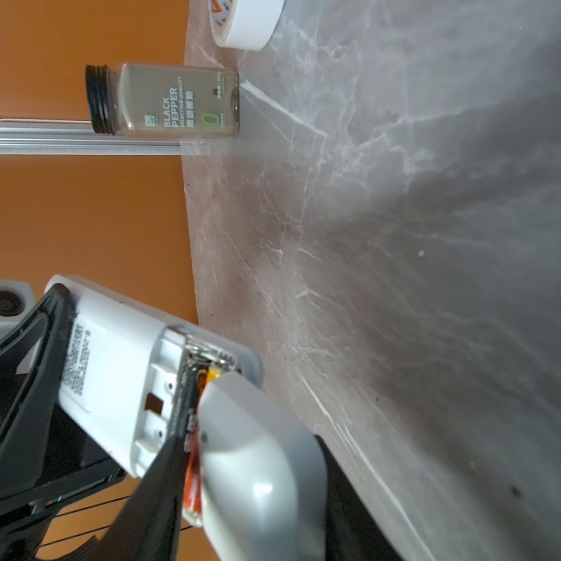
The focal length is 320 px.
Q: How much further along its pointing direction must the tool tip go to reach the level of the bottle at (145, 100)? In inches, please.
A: About 7.3 in along the axis.
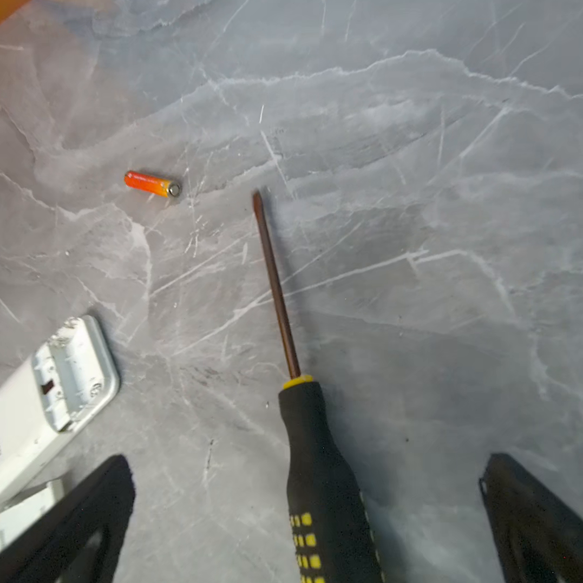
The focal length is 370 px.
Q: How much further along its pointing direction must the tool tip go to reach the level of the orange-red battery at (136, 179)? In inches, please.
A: About 6.8 in along the axis.
